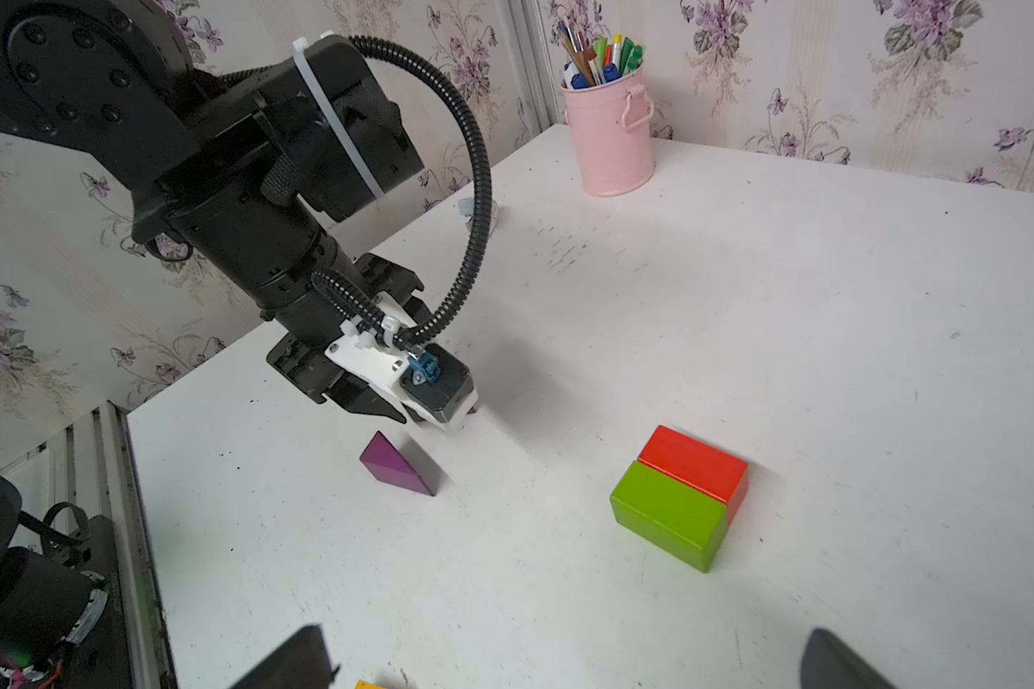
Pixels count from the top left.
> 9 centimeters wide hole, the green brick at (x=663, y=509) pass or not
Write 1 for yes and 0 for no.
1
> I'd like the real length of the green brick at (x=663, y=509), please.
The longest side of the green brick at (x=663, y=509) is approximately 6.3 centimeters.
